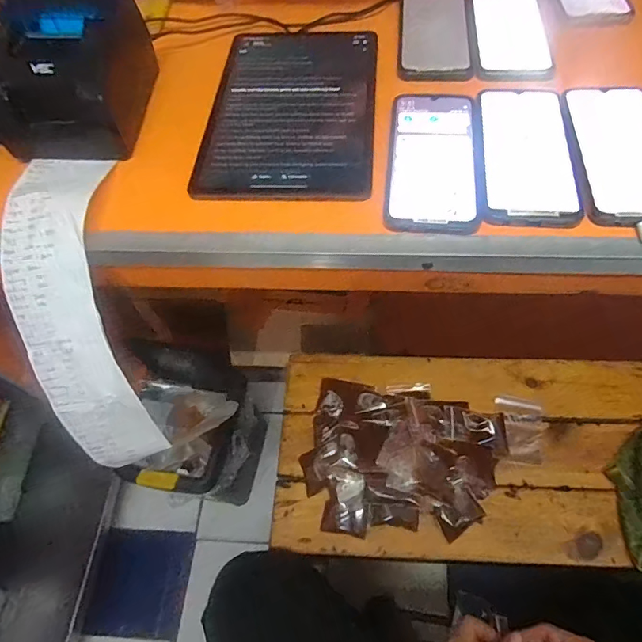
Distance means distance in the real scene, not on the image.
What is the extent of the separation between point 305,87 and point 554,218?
281 millimetres

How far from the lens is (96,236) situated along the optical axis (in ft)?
1.281

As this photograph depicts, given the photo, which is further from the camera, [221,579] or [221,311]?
[221,311]

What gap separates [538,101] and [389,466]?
1.493 ft

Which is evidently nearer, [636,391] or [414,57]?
[414,57]

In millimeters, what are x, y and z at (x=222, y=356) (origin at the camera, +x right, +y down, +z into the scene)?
(-179, 65, 861)

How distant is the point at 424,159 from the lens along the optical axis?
40.3 cm

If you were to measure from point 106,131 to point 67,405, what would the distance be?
0.253m

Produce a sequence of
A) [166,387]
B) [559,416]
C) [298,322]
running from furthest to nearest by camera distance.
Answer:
[166,387] > [298,322] > [559,416]

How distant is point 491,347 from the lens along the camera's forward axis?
2.690 ft

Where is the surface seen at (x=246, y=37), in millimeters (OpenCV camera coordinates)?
(-82, -319, 524)

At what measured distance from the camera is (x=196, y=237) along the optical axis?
1.286ft

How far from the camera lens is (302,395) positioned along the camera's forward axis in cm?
71.9

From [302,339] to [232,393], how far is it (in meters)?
0.196

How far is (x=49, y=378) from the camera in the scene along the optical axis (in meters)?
0.424

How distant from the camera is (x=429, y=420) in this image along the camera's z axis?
2.141 ft

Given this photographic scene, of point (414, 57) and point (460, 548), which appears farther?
point (460, 548)

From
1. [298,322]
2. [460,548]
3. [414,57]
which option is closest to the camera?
[414,57]

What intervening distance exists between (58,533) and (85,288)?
88.8 cm

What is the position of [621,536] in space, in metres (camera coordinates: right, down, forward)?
(0.392, 0.280, 0.569)

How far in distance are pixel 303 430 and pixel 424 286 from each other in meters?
0.375

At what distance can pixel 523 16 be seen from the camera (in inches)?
19.71

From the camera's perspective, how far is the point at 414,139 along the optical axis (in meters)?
0.416
